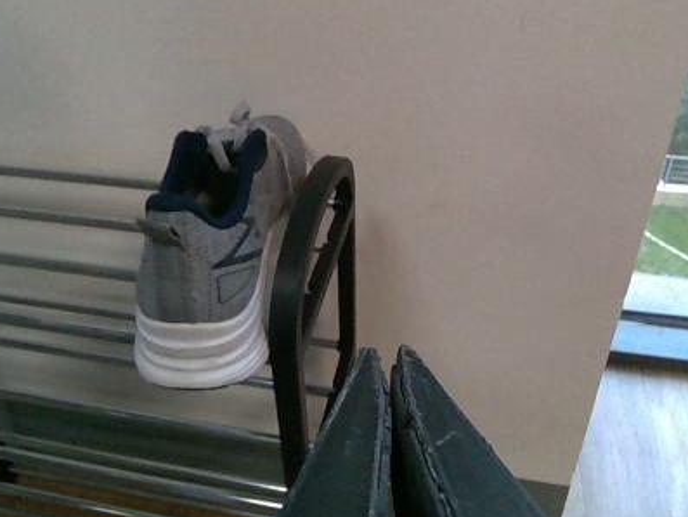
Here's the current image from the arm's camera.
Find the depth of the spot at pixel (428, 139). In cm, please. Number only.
54.9
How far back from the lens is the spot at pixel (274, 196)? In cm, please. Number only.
43.5
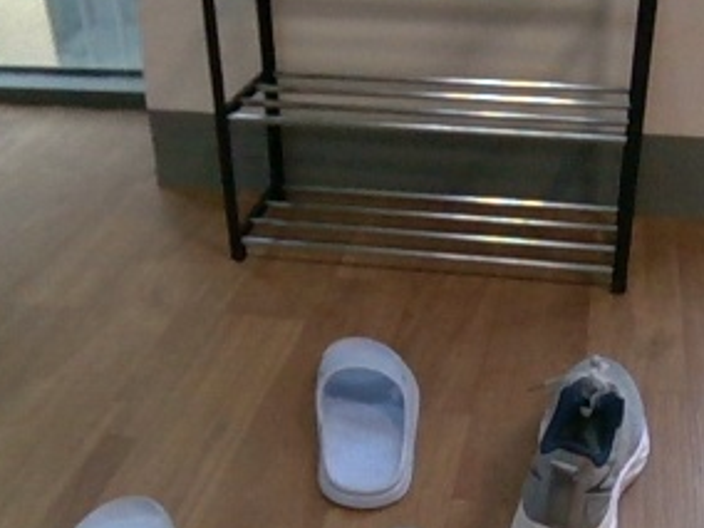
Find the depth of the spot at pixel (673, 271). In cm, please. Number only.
130.8
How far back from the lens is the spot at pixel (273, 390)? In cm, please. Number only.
107.7
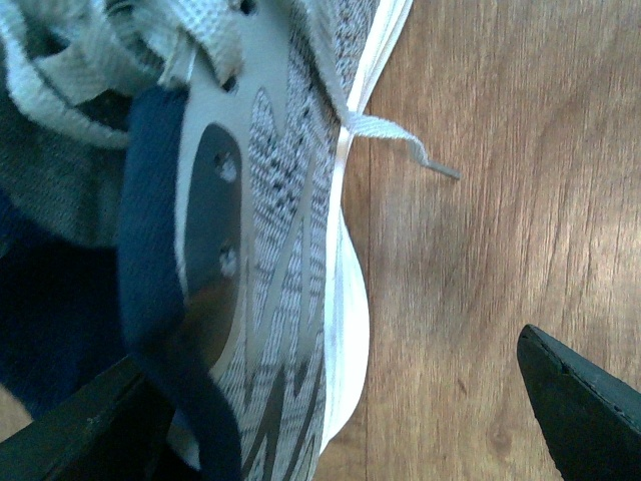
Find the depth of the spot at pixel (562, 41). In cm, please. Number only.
12.4
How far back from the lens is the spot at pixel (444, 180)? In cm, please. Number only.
14.2
